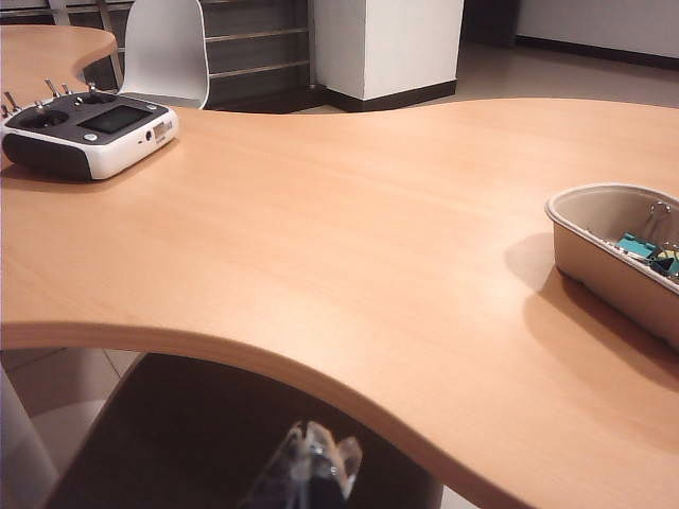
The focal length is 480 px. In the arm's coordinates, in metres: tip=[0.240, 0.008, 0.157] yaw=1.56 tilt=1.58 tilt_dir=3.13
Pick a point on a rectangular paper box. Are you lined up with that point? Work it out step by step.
Rectangular paper box: pixel (605, 249)
Spot straight below the gripper: below the picture
Gap right in the picture: about 0.171 m
Gap up in the picture: about 0.218 m
Picture right, in the arm's axes = (cos(yaw), sin(yaw)) = (cos(1.56), sin(1.56)) = (0.011, 1.000)
Picture up, in the arm's axes = (-sin(yaw), cos(yaw)) = (-1.000, 0.011)
Move = gap right * picture right + gap up * picture up = 0.171 * (0.011, 1.000) + 0.218 * (-1.000, 0.011) = (-0.216, 0.173) m
Target = tip + move = (0.240, 0.008) + (-0.216, 0.173) = (0.024, 0.181) m
Length of the move = sqrt((-0.216)^2 + 0.173^2) = 0.277 m
Lined up (within 0.02 m)? 0.277 >= 0.02, so no
